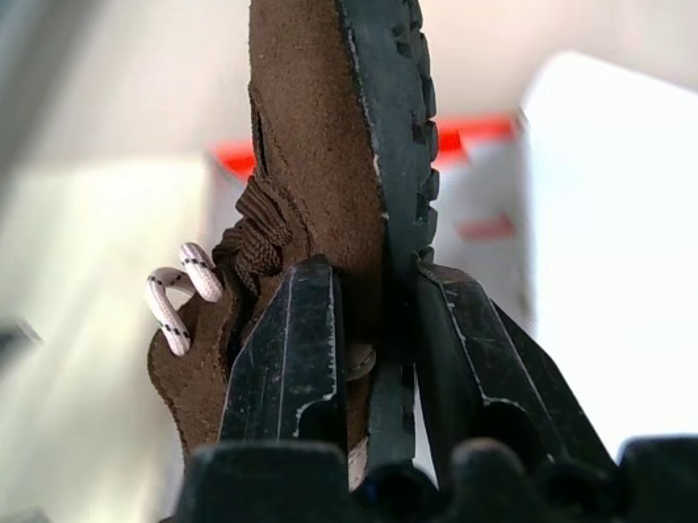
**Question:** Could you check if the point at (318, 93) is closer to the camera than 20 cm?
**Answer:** yes

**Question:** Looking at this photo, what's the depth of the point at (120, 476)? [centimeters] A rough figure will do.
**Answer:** Estimated at 29 cm.

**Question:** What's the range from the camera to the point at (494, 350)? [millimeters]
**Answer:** Its depth is about 71 mm.

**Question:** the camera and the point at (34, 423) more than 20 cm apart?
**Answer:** yes

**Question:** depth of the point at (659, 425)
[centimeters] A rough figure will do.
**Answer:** It's 19 cm away.

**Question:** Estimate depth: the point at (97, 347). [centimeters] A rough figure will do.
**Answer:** The point at (97, 347) sits about 34 cm away.

